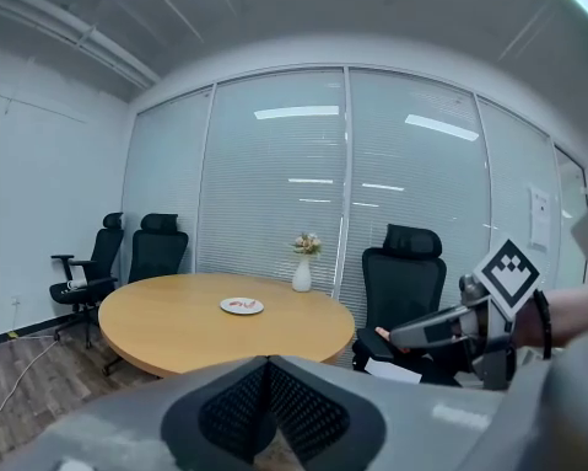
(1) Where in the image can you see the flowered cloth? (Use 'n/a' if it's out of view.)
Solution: n/a
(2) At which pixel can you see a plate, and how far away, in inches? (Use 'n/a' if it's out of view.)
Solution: (242, 305), 23.7 inches
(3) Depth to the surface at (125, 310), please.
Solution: 15.3 inches.
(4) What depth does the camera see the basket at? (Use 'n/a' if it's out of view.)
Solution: n/a
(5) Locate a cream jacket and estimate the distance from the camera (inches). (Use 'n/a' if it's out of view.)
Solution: n/a
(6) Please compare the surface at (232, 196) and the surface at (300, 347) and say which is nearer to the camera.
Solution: The surface at (300, 347).
